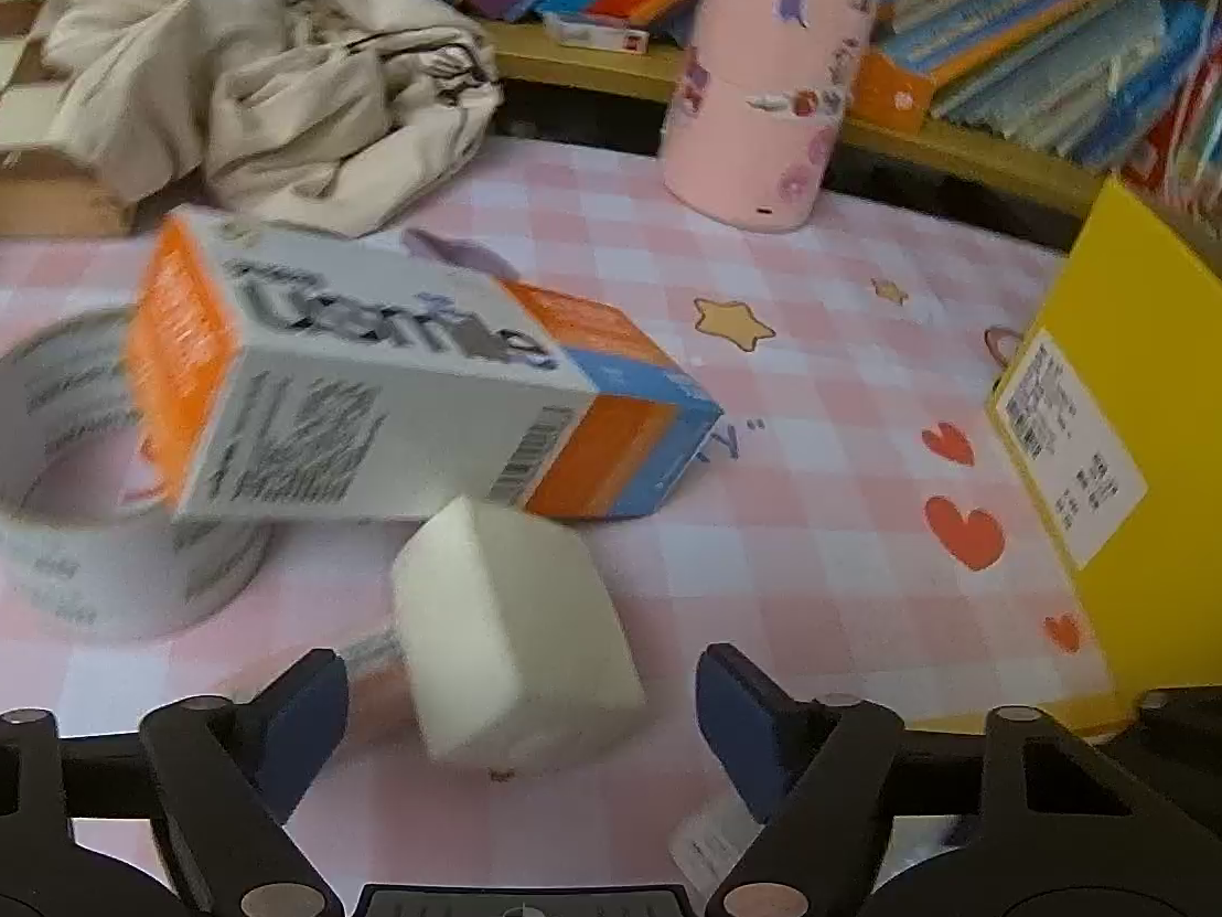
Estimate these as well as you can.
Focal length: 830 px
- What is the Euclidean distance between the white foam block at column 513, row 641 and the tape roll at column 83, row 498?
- Approx. 13.6cm
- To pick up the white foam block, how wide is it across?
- Approx. 4.8cm
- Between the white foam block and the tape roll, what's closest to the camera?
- The white foam block
